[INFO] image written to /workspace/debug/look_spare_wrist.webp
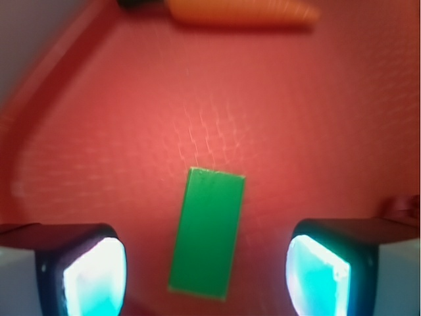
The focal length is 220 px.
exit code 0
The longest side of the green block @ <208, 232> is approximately 6.4 centimeters.
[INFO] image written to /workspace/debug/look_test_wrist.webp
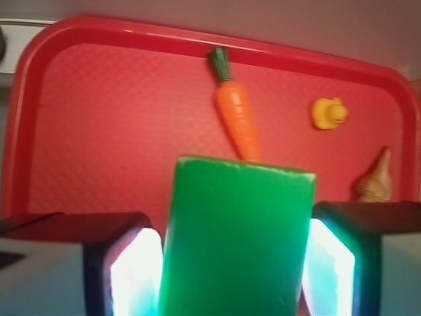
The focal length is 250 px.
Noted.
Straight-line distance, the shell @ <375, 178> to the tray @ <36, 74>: 34.6 centimeters.
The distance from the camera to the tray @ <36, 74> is 20.8 centimeters.
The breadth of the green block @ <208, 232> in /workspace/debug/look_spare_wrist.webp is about 3.1 centimeters.
